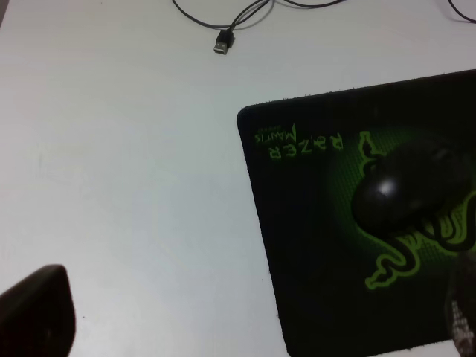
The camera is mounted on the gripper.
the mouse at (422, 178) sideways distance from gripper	right 14 centimeters
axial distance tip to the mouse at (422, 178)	23 centimeters
